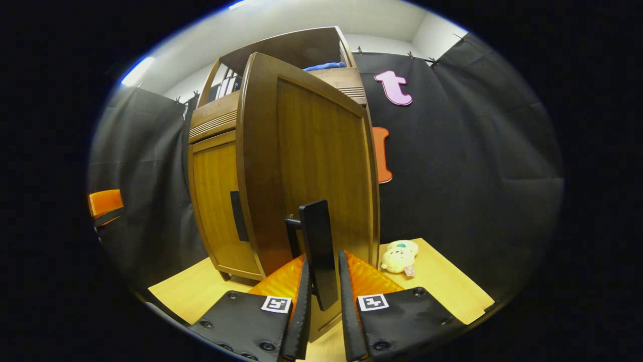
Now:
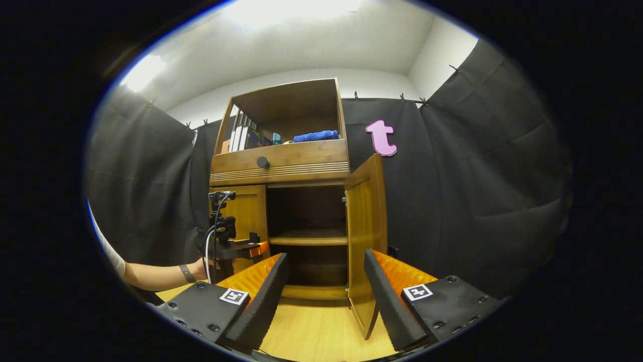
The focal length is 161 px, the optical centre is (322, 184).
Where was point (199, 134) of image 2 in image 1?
[190, 106]
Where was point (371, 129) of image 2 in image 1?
[381, 78]
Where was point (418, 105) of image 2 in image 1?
[428, 63]
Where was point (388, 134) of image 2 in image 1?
[400, 85]
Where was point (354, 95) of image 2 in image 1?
[358, 50]
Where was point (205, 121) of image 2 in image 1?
[195, 93]
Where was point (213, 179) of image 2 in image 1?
[192, 134]
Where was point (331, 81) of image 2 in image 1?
[332, 29]
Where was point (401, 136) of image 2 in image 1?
[414, 88]
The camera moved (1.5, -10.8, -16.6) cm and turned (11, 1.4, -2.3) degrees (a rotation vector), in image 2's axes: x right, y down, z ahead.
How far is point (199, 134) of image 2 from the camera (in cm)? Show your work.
In image 1: (190, 106)
Lens distortion: too large to triangulate
Depth by eye ≈ 119.6 cm
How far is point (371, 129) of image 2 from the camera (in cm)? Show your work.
In image 1: (381, 78)
Lens distortion: too large to triangulate
Depth by eye ≈ 97.4 cm
